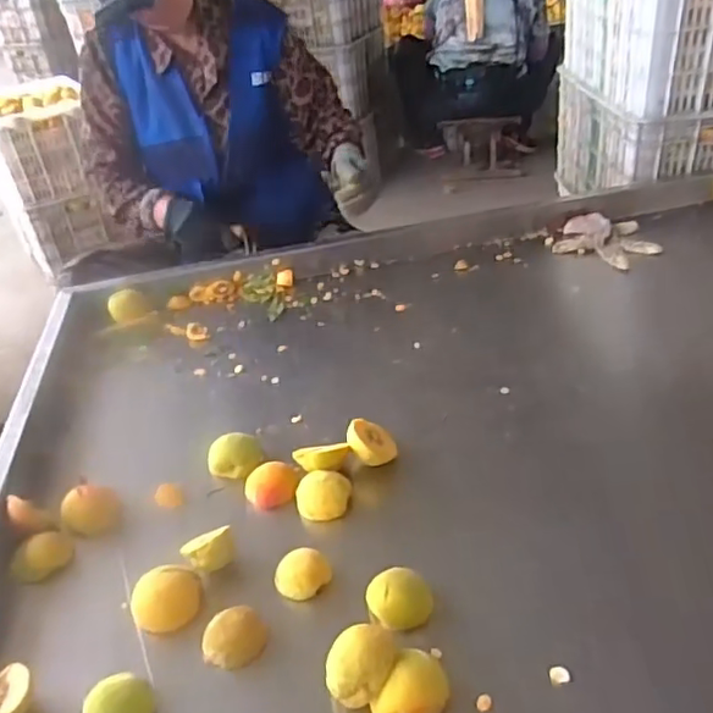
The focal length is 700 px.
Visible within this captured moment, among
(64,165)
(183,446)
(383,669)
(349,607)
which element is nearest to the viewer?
(383,669)

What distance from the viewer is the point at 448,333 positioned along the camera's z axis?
106.1 cm

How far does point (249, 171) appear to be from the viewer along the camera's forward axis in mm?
1354

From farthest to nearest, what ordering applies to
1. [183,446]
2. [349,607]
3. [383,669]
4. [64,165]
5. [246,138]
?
[64,165]
[246,138]
[183,446]
[349,607]
[383,669]

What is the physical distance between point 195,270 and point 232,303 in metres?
0.132

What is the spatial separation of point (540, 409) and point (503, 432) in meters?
0.063

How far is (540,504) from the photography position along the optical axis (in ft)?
2.532

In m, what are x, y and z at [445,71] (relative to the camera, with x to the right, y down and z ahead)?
(0.347, -1.108, 2.751)

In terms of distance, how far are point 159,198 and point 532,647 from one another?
40.35 inches

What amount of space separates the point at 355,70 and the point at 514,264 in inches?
70.30

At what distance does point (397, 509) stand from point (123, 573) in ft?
0.992

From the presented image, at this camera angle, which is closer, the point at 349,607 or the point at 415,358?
the point at 349,607

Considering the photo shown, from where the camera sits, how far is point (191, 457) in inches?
34.41

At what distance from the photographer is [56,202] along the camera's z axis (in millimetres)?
2434

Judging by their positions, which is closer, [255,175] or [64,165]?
[255,175]

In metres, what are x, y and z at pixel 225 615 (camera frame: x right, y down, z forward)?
(-0.120, 0.238, 0.639)

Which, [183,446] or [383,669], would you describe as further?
[183,446]

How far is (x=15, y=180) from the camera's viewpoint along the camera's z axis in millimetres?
2351

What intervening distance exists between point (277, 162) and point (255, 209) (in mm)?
102

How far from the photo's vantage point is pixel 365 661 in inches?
21.89

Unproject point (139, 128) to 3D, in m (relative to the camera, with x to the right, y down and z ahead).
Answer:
(-0.408, -0.429, 1.346)

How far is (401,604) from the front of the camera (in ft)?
2.065

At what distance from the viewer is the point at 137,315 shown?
118.0 cm
